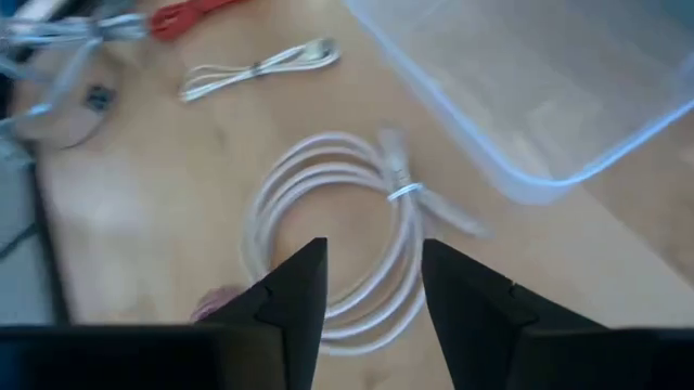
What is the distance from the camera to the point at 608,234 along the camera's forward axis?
205mm

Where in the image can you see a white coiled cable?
[336,244]

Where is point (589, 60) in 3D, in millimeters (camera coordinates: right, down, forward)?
(163, -90, 233)

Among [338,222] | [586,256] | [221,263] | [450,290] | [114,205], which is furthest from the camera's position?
[114,205]

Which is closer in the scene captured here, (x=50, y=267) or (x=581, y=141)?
(x=581, y=141)

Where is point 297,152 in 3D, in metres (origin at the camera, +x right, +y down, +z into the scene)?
(-0.040, -0.036, 0.299)

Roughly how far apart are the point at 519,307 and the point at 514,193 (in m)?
0.18

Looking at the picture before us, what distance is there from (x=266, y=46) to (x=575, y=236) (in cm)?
30.7

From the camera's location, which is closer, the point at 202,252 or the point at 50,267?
the point at 202,252

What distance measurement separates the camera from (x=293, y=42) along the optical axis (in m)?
0.33

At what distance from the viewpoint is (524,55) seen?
25.0 centimetres

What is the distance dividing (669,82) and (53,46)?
0.60 meters

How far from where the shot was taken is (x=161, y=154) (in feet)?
1.19

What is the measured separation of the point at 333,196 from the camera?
278 mm

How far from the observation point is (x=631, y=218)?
20.3 centimetres

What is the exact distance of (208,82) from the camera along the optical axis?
362 millimetres

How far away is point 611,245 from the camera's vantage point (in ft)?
0.67

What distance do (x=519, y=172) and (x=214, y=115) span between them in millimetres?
279
